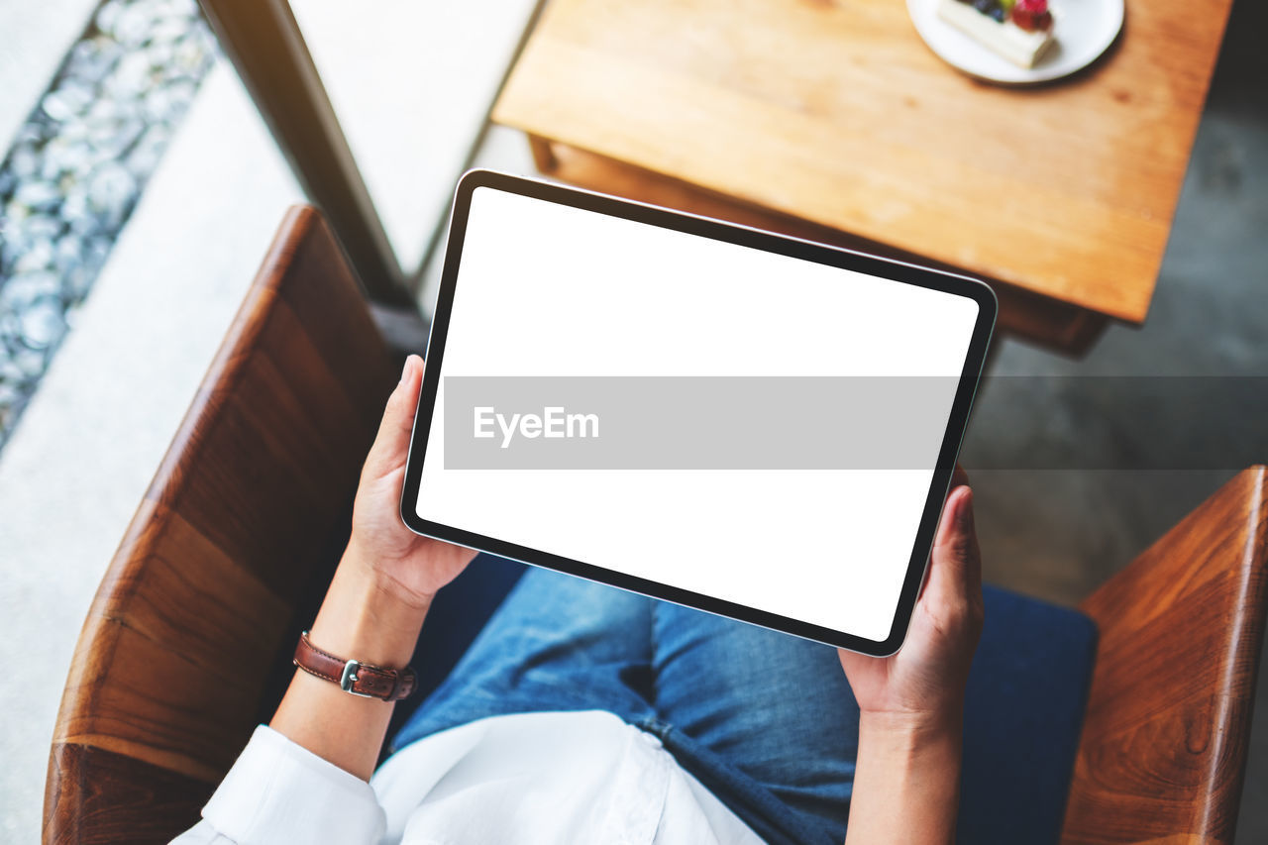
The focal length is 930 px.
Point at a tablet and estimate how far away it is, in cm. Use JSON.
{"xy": [695, 409], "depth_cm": 42.2}
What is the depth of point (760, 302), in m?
0.407
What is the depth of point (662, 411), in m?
0.425
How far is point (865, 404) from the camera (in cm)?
41.0
